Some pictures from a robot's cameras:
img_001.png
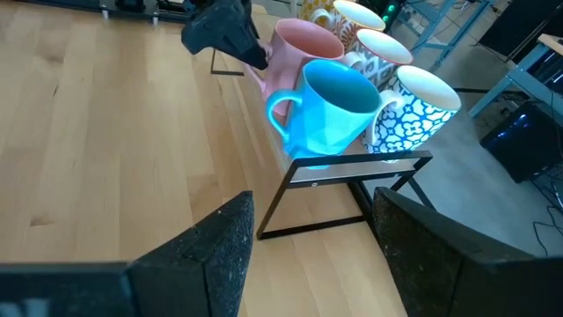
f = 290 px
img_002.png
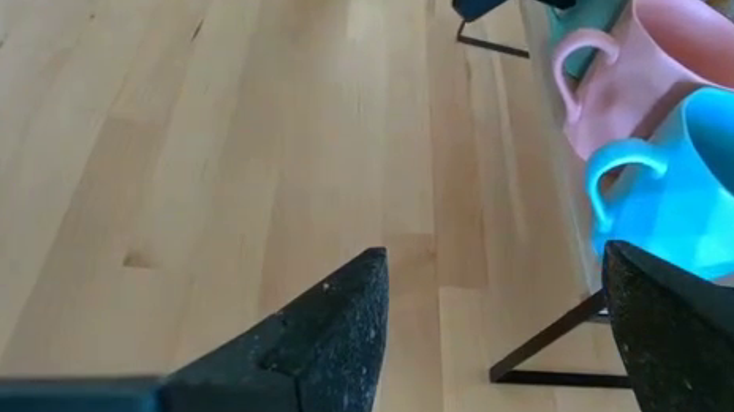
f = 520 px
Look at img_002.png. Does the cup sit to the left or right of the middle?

right

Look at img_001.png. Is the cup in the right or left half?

right

